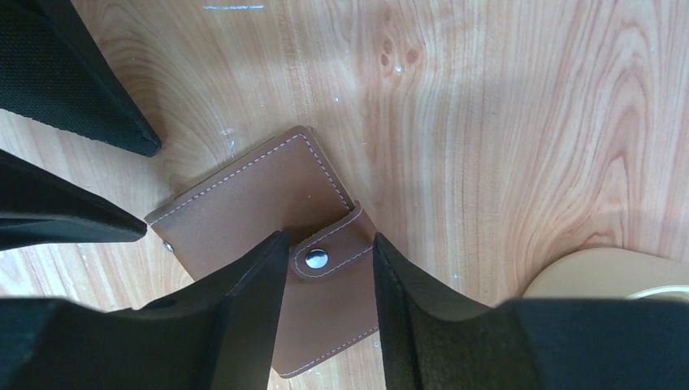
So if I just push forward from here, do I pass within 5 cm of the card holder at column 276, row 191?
Yes

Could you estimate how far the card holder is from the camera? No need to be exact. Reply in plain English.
Its depth is about 15 cm.

